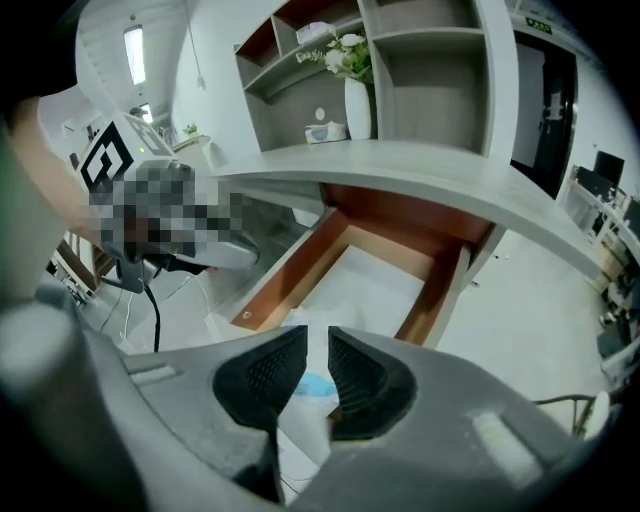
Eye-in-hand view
**Question:** Which of point (341, 233) or point (300, 244) is the shorter distance from the camera?
**Answer:** point (300, 244)

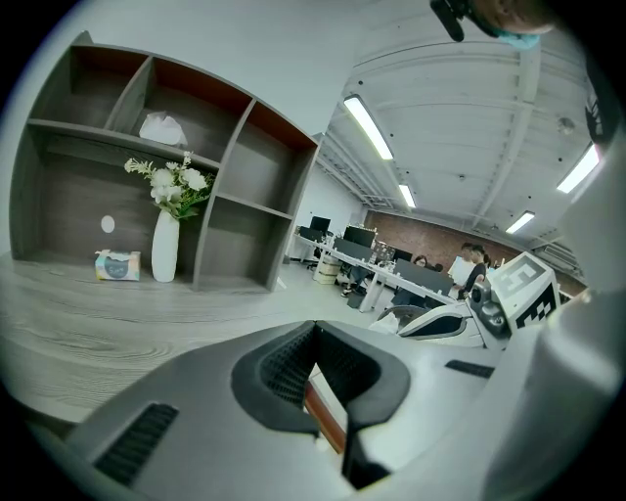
**Question:** Which of point (199, 247) or point (383, 186) is the shorter distance from the camera?
**Answer:** point (199, 247)

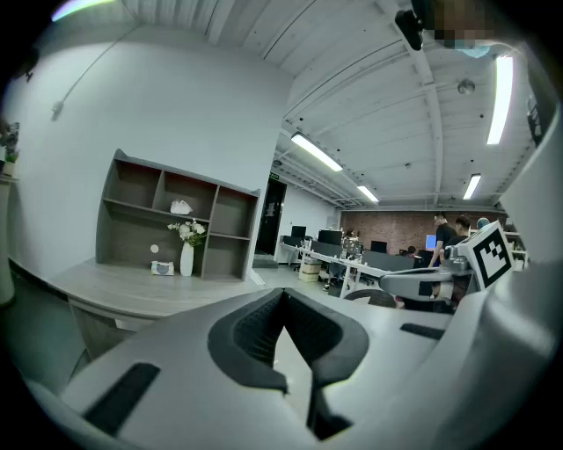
**Question:** Which of point (354, 159) or point (295, 141) is the shorter distance from the camera?
**Answer:** point (295, 141)

